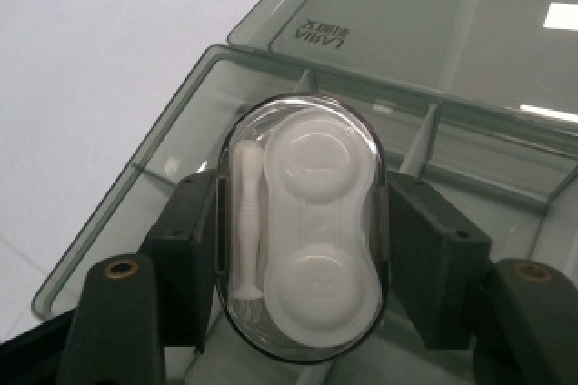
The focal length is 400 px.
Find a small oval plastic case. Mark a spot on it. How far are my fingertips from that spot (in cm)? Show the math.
Where the fingertips would meet: at (294, 206), depth ≈ 11.2 cm
Small oval plastic case: at (302, 182), depth ≈ 8.1 cm
Ahead = object depth − fingertip depth = 8.1 − 11.2 = -3.1 cm
Right of the fingertips ≈ -0.1 cm
Down from the fingertips ≈ -0.7 cm
Total distance = √(ahead² + right² + down²) = √((-3.1)² + (-0.1)² + (-0.7)²) = 3.2 cm
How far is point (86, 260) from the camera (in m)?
0.150
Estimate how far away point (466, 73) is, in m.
0.178
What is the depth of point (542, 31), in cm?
17.7
